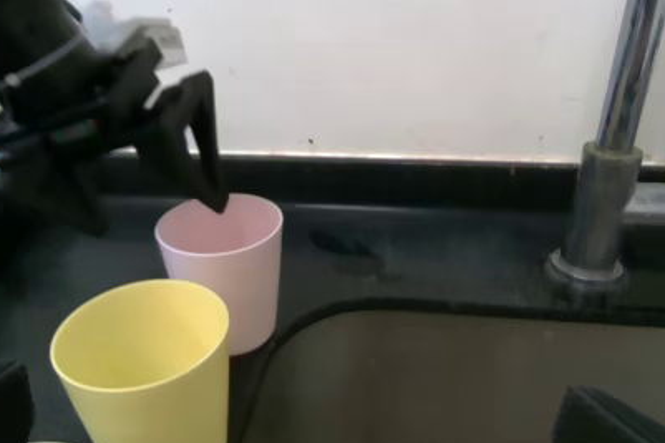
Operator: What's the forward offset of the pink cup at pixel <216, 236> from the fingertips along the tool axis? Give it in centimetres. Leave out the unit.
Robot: 24.0
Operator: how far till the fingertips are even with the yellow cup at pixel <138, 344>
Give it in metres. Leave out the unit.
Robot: 0.140
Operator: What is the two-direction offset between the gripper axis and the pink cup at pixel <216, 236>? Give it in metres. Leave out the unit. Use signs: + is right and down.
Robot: -0.056, 0.110
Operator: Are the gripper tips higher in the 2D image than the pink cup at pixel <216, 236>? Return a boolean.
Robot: False
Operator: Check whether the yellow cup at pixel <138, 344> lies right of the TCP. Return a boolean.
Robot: False
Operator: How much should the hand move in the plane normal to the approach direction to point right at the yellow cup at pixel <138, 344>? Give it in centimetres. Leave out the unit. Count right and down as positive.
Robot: -8.1, 11.4
